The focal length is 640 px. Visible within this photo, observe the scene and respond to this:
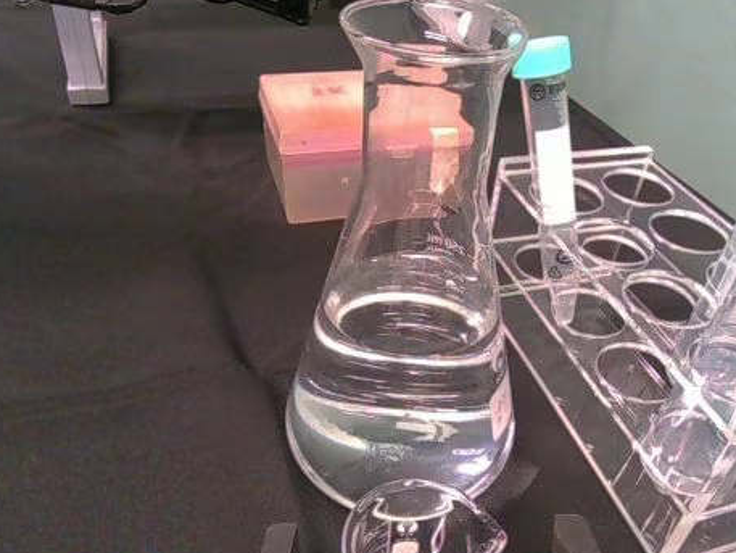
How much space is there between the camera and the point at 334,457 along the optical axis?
8.17 inches

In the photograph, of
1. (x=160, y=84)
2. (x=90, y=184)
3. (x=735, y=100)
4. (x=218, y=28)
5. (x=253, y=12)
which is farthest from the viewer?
(x=735, y=100)

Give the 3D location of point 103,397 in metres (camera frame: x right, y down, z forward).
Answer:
(-0.104, 0.048, 0.252)

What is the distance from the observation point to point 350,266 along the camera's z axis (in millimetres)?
192

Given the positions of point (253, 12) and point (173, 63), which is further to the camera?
point (253, 12)

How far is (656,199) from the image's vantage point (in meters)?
0.291

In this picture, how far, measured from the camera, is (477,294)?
0.195 m

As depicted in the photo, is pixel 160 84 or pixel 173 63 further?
pixel 173 63

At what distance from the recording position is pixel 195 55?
55.8 centimetres

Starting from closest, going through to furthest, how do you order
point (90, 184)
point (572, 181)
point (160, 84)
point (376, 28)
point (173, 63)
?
point (376, 28)
point (572, 181)
point (90, 184)
point (160, 84)
point (173, 63)

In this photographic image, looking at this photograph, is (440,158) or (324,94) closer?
(440,158)

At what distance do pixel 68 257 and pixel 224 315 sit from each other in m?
0.095

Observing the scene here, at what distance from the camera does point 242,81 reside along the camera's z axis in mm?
520

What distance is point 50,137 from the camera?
0.428 m

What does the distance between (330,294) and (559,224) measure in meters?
0.110

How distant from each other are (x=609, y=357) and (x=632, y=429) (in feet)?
0.132

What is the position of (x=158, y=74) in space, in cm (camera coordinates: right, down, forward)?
(-16.5, -15.9, 52.1)

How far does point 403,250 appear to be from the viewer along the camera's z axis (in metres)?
0.183

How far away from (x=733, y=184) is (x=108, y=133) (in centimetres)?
75.9

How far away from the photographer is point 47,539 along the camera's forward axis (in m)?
0.204

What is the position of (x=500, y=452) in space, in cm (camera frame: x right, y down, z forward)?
(4.6, 6.1, 21.5)

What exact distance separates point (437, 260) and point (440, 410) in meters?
0.049

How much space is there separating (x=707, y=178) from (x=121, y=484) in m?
0.874
